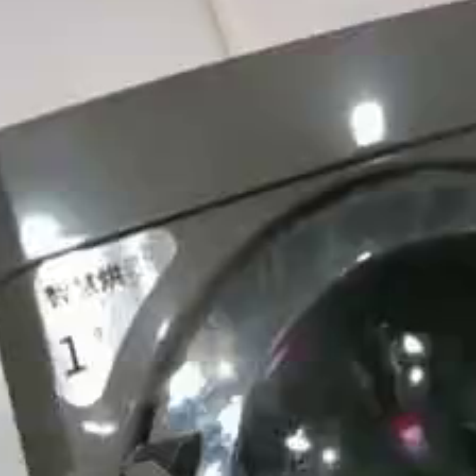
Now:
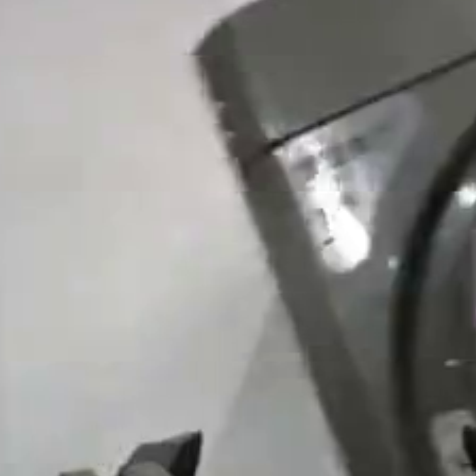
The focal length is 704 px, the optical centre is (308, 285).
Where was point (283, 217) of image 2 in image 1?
[29, 341]
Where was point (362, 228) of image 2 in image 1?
[105, 363]
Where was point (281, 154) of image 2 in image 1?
[35, 274]
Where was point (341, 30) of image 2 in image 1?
[109, 159]
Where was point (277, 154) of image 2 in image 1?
[31, 274]
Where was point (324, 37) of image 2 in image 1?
[91, 163]
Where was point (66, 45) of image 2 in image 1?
out of view
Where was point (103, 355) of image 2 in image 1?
out of view
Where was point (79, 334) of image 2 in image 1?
out of view
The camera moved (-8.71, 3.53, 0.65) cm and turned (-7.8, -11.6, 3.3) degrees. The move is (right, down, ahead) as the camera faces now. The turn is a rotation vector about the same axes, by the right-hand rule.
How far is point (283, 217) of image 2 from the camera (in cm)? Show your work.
Match in image 1: (29, 341)
Lens distortion: small
Corrected for the turn = (29, 341) rotated by (7.8, 11.6, -3.3) degrees = (185, 255)
Parallax in x = 185 - 283 = -98 px
Pixels from centre = 185 - 308 = -123 px
Depth = (focal length * move right - pixels from centre * move ahead) / parallax = (704 * (-8.71) - (-123) * 0.65) / (-98) = (-6131.84 - (-79.95)) / (-98) = -6051.89 / (-98) = 61.8 cm
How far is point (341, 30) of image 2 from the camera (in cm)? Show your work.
Match in image 1: (109, 159)
Lens distortion: small
Corrected for the turn = (109, 159) rotated by (7.8, 11.6, -3.3) degrees = (243, 71)
Parallax in x = 243 - 341 = -98 px
Pixels from centre = 243 - 308 = -65 px
Depth = (focal length * move right - pixels from centre * move ahead) / parallax = (704 * (-8.71) - (-65) * 0.65) / (-98) = (-6131.84 - (-42.25)) / (-98) = -6089.59 / (-98) = 62.1 cm
